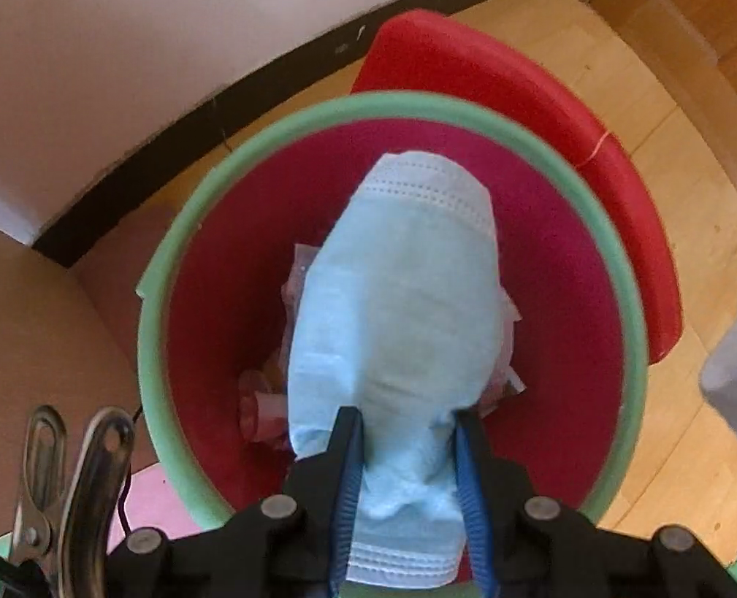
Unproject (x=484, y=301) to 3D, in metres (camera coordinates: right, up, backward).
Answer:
(0.030, -0.001, -0.115)

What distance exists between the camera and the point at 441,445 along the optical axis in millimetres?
107

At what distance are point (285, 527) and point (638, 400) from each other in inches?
7.82

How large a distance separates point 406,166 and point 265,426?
229 mm

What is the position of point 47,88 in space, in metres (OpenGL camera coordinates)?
(-0.357, 0.229, -0.356)

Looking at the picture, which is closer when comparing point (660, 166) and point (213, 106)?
point (213, 106)

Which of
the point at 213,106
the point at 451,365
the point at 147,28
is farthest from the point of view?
the point at 213,106

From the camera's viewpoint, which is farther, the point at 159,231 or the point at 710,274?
the point at 710,274

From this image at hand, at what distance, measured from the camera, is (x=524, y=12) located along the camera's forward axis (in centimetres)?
88.0

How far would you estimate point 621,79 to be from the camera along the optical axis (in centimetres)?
88.8

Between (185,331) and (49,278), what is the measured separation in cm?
49.0

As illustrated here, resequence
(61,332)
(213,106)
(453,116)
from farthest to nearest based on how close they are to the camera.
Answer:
(213,106)
(61,332)
(453,116)

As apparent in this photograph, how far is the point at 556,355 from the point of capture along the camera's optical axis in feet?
0.901

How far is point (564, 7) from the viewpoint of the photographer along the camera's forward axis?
0.911m

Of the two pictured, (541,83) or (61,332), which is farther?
(61,332)

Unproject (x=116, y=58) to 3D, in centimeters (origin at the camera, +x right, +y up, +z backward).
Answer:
(-29.7, 27.6, -40.4)

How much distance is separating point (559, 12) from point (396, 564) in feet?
4.035

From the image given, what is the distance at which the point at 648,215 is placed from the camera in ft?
0.750

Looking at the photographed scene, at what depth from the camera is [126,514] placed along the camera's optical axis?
1.898 ft

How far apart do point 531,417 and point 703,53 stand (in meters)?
1.085

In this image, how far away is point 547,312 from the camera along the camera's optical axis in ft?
0.918

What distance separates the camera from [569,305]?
26.0 centimetres

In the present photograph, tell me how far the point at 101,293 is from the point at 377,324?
69.0cm
